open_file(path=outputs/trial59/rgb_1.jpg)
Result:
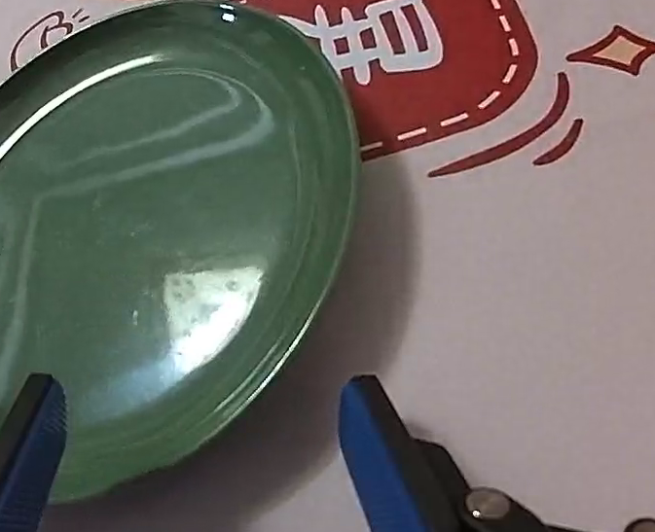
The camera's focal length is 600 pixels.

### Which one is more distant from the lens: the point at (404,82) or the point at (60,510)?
point at (404,82)

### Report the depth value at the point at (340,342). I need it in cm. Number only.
14.8

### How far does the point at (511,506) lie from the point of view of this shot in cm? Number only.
8.3

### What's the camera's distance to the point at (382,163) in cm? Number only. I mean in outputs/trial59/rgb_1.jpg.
16.8

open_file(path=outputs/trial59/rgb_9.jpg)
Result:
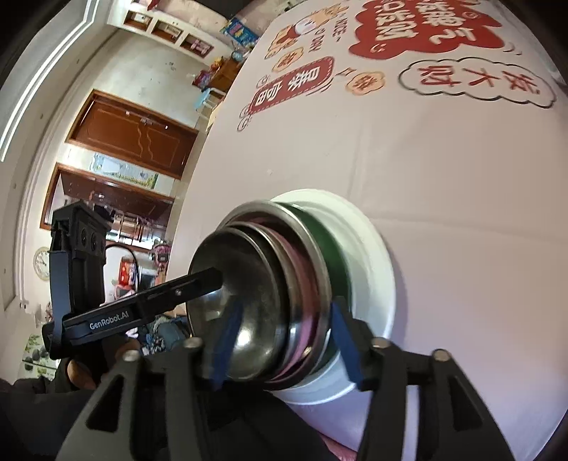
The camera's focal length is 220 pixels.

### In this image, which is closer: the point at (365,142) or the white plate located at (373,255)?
white plate located at (373,255)

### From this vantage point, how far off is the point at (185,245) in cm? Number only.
45.0

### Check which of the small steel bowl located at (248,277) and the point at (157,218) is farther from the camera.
point at (157,218)

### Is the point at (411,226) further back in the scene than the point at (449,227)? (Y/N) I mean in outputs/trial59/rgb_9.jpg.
Y

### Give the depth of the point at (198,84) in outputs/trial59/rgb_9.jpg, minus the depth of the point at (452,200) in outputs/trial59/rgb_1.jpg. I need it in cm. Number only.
173.5

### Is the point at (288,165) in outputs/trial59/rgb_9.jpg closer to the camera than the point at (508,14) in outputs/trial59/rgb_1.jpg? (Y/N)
N

